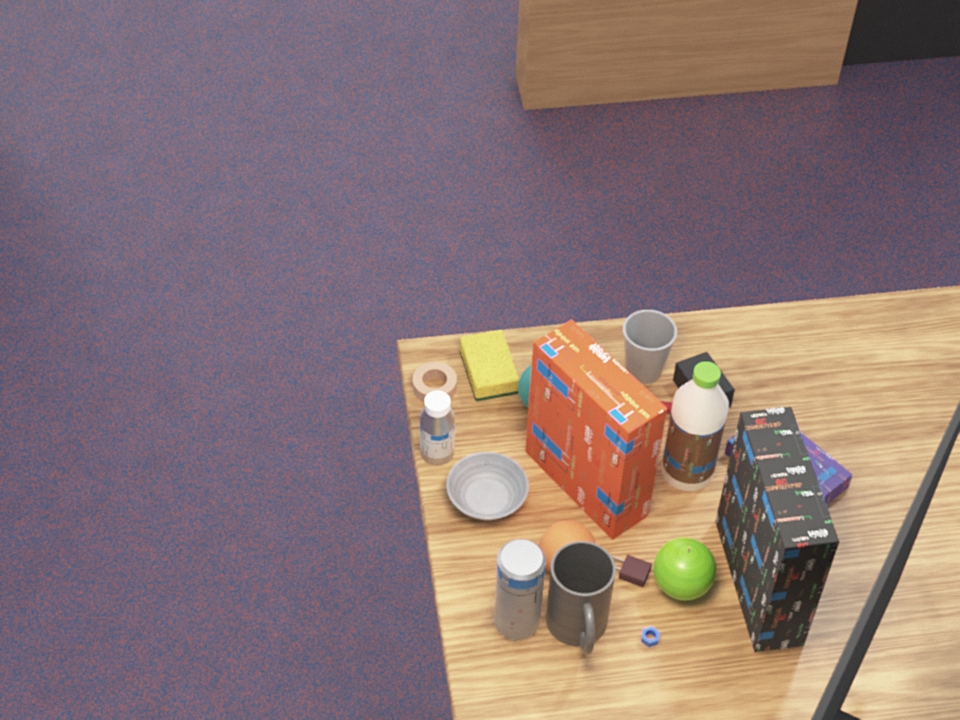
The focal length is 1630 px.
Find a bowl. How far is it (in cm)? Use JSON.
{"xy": [487, 485], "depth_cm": 198.5}
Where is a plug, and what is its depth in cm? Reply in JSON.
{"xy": [633, 570], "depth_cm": 189.6}
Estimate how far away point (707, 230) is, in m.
3.593
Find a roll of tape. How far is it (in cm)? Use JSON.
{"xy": [433, 373], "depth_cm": 208.9}
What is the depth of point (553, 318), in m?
3.416
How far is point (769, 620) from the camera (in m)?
1.796
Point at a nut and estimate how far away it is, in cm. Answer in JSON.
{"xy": [650, 632], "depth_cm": 185.6}
